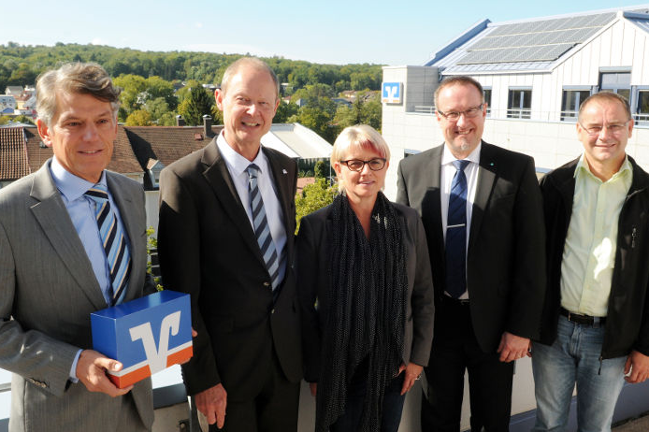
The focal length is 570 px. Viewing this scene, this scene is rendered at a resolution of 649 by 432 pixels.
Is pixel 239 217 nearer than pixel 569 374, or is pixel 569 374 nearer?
pixel 239 217

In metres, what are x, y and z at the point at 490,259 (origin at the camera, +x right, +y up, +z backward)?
(0.76, -0.20, -2.59)

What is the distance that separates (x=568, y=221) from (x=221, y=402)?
1762mm

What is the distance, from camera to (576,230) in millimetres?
2668

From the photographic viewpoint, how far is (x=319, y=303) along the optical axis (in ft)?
7.75

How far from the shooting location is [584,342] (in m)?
2.65

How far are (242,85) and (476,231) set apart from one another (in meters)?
1.23

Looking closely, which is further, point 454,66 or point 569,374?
point 454,66

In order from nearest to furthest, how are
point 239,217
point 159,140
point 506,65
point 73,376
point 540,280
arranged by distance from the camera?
point 73,376
point 239,217
point 540,280
point 506,65
point 159,140

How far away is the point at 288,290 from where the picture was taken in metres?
2.23

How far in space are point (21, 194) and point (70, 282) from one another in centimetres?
28

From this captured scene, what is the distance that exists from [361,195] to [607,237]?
1171 millimetres

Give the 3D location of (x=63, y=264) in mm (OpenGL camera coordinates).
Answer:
(-755, -139, -1633)

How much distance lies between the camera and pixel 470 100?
2603mm

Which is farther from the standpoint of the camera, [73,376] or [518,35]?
[518,35]

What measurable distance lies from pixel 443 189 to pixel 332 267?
0.75m

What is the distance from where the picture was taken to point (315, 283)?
236 cm

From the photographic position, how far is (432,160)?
9.13ft

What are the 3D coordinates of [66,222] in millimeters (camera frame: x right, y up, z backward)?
(-753, -18, -1652)

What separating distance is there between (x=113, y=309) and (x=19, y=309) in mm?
276

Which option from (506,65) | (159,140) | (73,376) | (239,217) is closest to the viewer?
(73,376)

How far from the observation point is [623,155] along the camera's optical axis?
264cm

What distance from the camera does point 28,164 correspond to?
3827 cm
